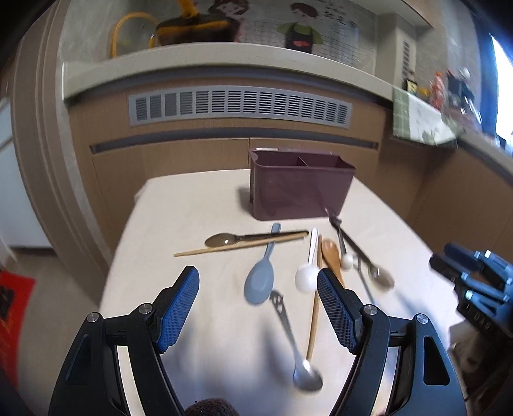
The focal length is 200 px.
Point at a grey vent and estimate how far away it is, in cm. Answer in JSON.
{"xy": [214, 101], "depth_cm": 39.6}
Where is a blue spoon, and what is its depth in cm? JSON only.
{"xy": [259, 282], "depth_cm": 23.2}
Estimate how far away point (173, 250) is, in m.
0.276
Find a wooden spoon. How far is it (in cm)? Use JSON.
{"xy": [330, 250], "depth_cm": 28.5}
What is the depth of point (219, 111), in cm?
41.3
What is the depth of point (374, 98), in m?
0.449
